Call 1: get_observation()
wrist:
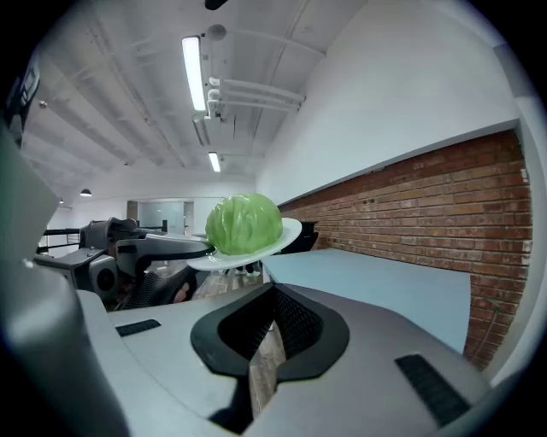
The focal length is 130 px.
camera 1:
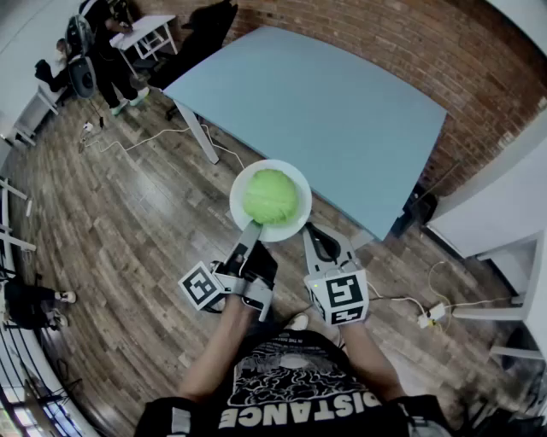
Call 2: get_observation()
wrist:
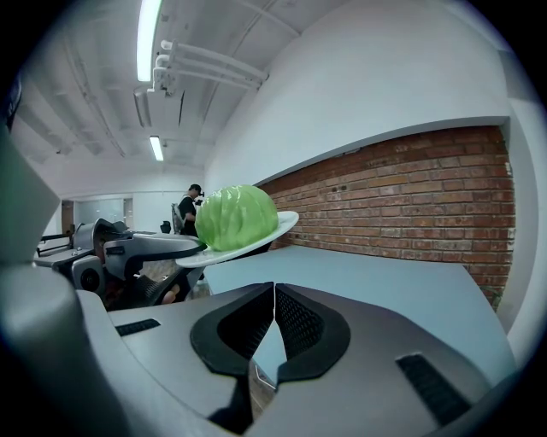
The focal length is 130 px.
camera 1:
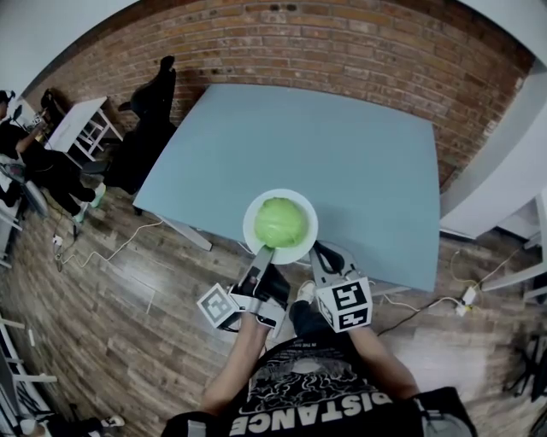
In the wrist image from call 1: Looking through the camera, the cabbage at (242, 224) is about 0.13m away.
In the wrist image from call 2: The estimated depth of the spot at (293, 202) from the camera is 1.15m.
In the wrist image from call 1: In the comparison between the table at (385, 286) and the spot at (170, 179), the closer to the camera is the table at (385, 286).
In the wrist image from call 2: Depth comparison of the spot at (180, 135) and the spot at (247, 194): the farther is the spot at (180, 135).
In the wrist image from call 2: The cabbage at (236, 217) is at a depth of 0.12m.
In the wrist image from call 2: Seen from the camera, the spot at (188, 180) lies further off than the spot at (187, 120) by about 1.68m.
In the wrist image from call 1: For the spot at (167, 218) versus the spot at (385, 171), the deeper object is the spot at (167, 218).
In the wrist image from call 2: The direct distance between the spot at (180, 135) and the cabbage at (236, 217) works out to 3.57m.
